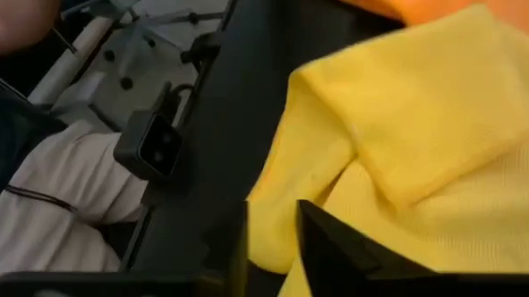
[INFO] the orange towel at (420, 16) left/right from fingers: right: 13.5 cm
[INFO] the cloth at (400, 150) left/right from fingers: right: 8.1 cm
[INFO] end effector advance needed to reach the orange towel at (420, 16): 17.0 cm
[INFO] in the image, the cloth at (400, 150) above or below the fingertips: above
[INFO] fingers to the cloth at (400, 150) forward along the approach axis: 6.6 cm
